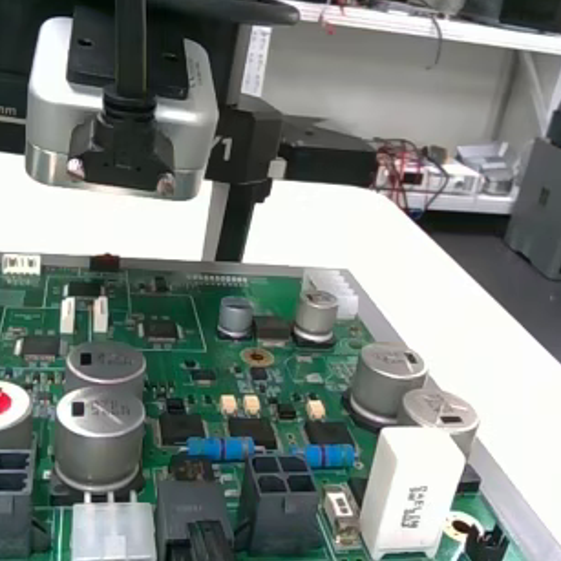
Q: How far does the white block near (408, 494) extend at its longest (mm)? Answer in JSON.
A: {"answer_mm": 26}
